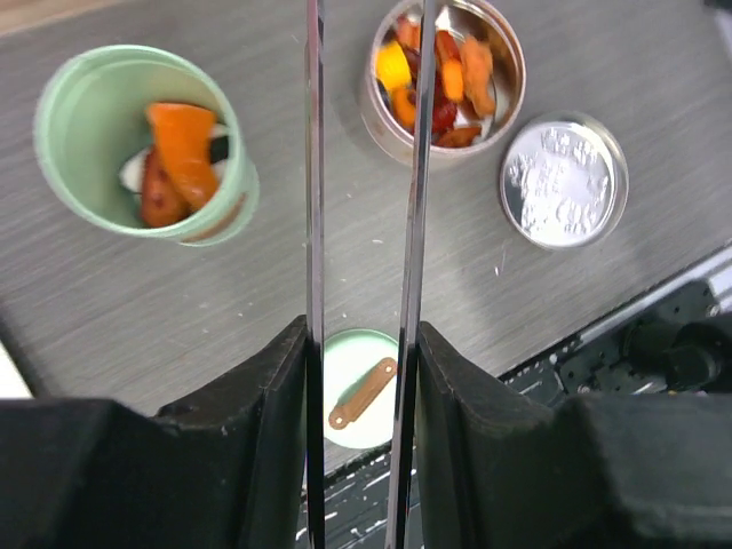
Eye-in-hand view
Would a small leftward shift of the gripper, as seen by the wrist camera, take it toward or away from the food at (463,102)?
away from

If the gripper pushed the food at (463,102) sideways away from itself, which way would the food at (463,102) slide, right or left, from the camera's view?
right

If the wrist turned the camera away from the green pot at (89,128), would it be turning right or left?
right

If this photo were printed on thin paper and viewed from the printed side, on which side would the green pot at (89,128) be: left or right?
left

